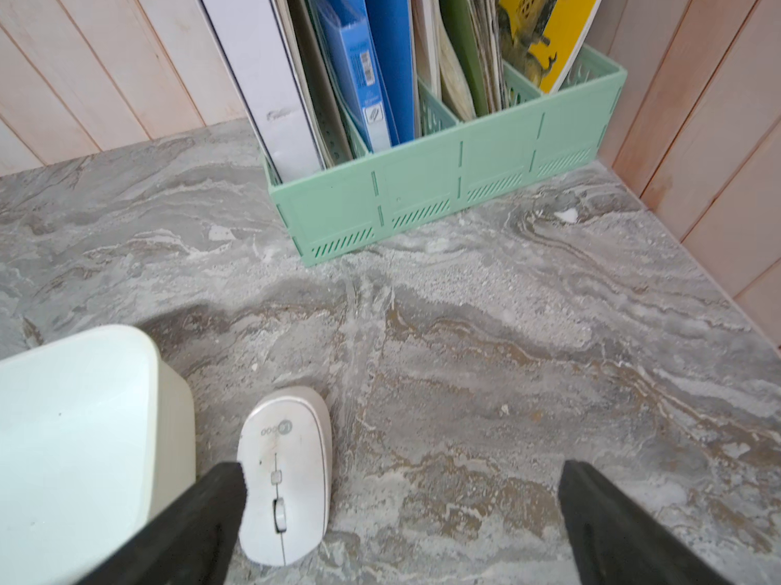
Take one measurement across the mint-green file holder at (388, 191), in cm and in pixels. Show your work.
Real size ≈ 32.6 cm
Edges: (277, 208), (625, 80)
Size in the image = √((625 − 277)² + (208 − 80)²) = 371 px
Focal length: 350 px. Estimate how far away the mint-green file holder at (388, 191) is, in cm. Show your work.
Depth = focal length × real size / size in the image = 350 × 32.6 / 371 = 30.8 cm
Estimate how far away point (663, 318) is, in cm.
27.5
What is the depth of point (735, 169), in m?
0.31
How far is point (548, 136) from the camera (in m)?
0.33
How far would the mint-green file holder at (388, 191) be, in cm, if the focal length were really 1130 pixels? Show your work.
Depth = focal length × real size / size in the image = 1130 × 32.6 / 371 = 99.3 cm
